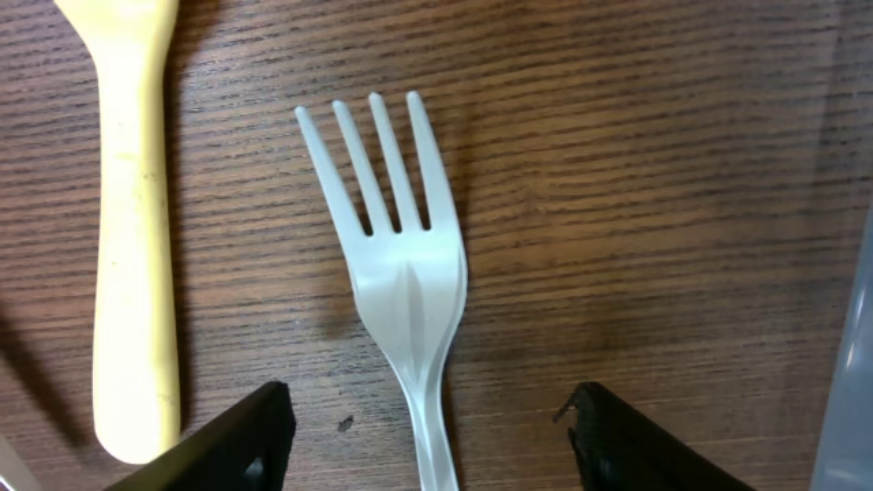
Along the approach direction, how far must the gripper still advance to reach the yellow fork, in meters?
0.024 metres
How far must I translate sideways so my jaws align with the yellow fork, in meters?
0.060 metres to the left
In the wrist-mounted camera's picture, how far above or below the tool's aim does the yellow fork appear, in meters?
0.073 metres up
